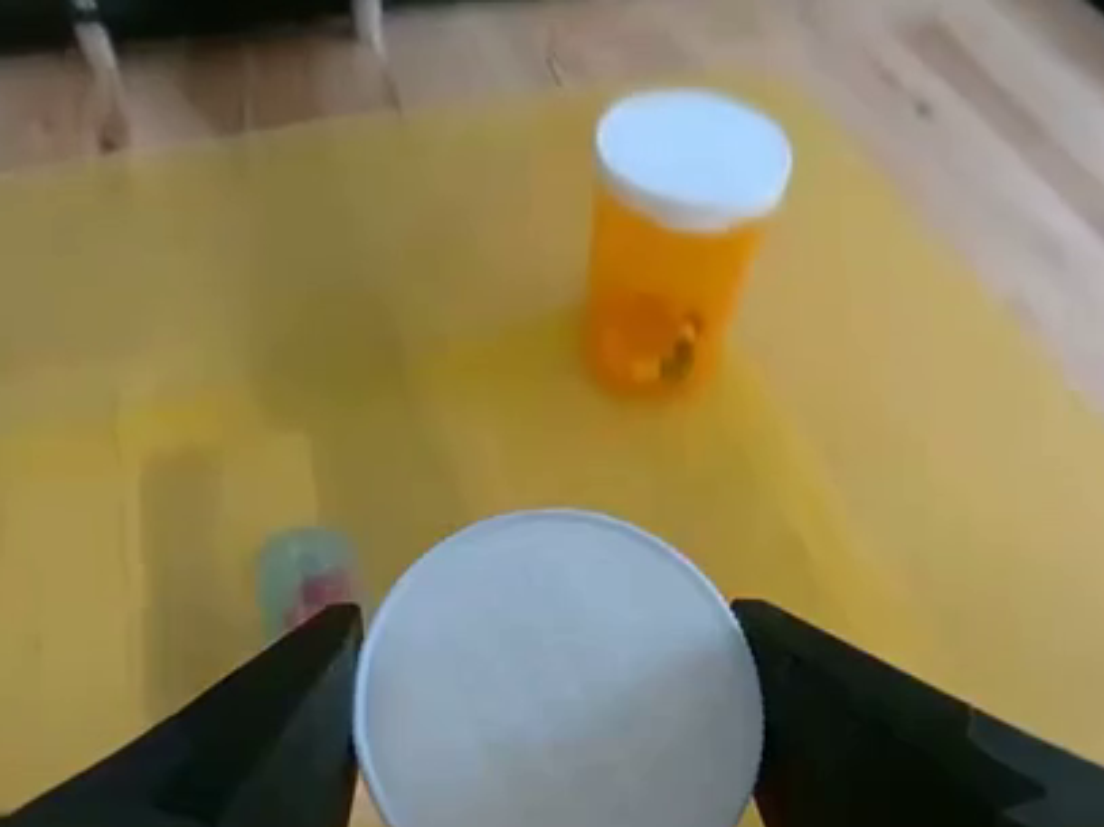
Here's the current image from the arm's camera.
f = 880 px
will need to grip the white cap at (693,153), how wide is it 1.6 inches
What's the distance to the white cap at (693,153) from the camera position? 7.5 inches
